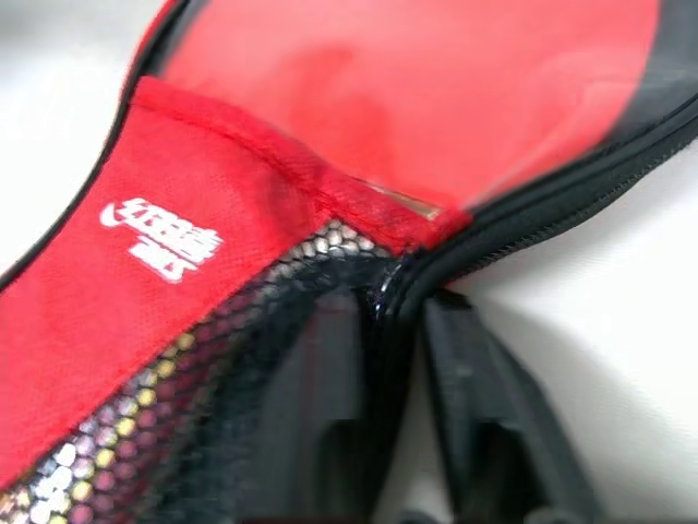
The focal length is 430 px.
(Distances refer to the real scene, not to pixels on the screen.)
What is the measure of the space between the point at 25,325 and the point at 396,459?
0.095m

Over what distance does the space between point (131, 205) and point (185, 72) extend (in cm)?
6.9

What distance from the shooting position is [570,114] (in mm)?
94

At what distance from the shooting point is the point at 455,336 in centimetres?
7.2

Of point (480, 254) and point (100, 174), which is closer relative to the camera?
point (480, 254)

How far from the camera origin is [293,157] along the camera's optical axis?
10.7 centimetres

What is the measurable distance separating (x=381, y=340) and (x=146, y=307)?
50 millimetres

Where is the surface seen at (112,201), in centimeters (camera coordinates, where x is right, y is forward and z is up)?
(-6.0, 11.2, 1.6)

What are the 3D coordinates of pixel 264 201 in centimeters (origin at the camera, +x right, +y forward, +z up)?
(-1.9, 10.3, 1.4)

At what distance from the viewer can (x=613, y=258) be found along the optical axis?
9.8 centimetres

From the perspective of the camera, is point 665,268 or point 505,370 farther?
point 665,268

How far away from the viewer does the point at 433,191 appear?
9.8cm

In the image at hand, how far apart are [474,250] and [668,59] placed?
0.064m

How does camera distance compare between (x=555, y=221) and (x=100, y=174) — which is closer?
(x=555, y=221)

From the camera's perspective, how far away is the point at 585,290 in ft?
0.315

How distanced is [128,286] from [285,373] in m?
0.049

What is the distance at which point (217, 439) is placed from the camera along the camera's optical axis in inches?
3.24

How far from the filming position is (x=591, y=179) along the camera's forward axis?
0.280 feet

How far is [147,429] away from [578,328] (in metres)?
0.091

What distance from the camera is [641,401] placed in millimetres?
84

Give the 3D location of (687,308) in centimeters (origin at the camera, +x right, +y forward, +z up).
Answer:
(7.4, 9.0, -1.0)
